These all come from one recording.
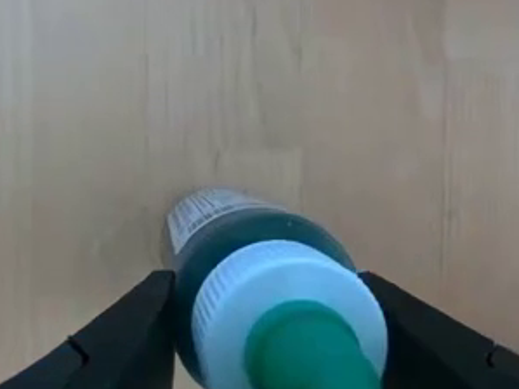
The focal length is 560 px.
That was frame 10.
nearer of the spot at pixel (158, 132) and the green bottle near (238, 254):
the green bottle near (238, 254)
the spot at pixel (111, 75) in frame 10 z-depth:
0.162 m
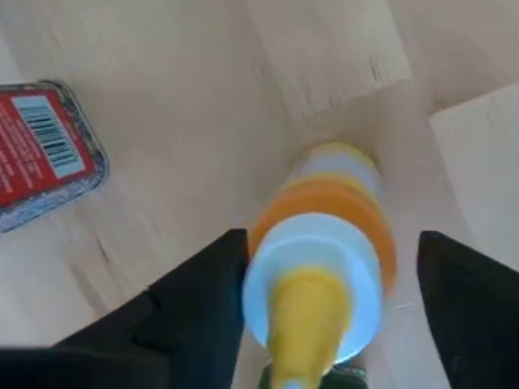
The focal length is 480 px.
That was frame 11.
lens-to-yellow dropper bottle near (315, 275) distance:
0.084 m
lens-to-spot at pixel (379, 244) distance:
0.100 m
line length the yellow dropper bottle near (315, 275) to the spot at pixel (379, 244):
0.022 m
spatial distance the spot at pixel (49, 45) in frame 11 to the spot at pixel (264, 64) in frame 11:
0.085 m
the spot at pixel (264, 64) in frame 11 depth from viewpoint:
0.175 m
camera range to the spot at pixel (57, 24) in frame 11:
0.187 m
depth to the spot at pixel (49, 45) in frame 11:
0.190 m
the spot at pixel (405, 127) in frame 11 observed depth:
0.171 m
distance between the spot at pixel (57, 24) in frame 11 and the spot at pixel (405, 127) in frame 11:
0.139 m
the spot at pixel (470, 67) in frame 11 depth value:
0.161 m
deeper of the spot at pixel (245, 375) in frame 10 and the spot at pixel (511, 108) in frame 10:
the spot at pixel (511, 108) in frame 10
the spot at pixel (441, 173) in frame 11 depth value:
0.172 m
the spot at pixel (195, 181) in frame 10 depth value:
0.169 m
